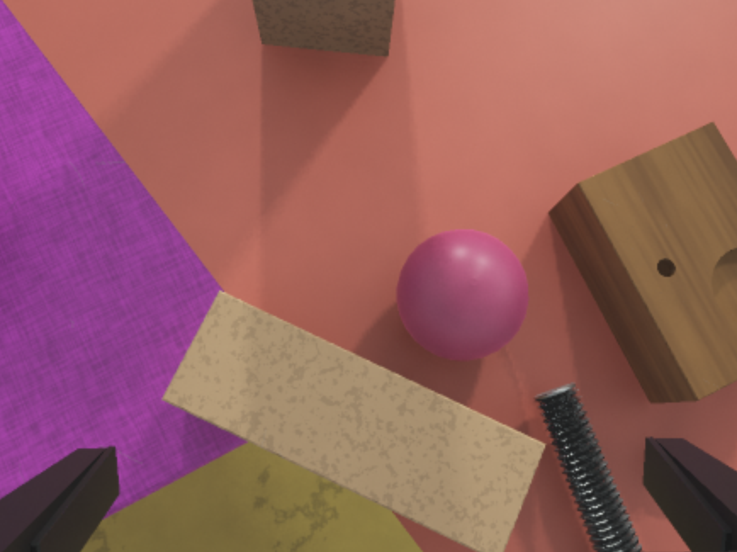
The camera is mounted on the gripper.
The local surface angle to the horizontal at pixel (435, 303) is 36 deg.
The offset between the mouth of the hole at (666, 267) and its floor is 6 millimetres.
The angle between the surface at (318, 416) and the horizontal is 0 deg.
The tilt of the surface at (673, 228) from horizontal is 0 deg.
